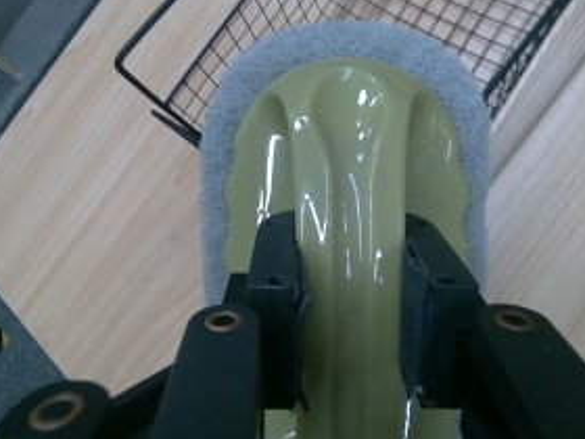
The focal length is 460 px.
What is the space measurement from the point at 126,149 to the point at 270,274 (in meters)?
0.32

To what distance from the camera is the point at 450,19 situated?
29.7cm

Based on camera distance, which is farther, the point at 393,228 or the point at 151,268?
the point at 151,268

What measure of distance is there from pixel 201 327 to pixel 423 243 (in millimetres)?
45

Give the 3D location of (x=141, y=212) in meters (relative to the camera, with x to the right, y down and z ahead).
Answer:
(-0.114, -0.005, 0.343)

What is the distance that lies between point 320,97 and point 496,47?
0.24 metres

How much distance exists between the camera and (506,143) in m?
0.27

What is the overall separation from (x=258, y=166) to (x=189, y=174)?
23.3 centimetres

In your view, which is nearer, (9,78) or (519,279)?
(519,279)

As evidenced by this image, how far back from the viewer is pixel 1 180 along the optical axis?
1.307 ft

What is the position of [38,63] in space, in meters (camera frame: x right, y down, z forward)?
(-0.737, -0.452, 1.321)

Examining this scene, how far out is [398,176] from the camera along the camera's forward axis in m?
0.09

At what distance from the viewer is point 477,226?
141mm

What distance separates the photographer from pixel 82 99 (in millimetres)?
388

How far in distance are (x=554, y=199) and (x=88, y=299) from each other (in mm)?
322

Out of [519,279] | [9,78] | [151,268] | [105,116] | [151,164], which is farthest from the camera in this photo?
[9,78]

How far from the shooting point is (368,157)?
0.09 m

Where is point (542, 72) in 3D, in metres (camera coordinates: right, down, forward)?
(0.151, -0.089, 0.272)

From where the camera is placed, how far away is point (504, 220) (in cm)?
26.1

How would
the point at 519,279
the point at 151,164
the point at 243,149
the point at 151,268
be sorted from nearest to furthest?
the point at 243,149, the point at 519,279, the point at 151,268, the point at 151,164

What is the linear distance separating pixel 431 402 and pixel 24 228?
0.39m

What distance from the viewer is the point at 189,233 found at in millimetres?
324

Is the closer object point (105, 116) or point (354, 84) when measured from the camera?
point (354, 84)
